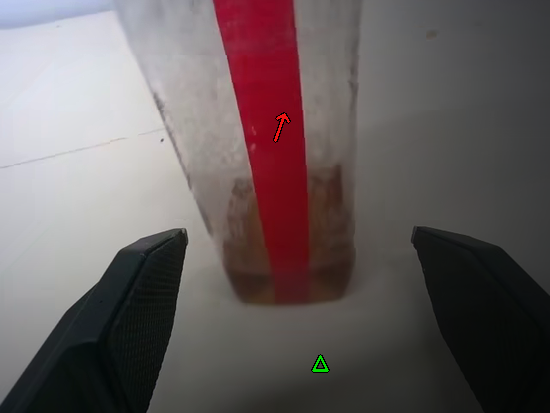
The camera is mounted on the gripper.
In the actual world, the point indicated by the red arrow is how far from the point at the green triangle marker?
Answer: 7.3cm
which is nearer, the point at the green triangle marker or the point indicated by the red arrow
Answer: the point indicated by the red arrow
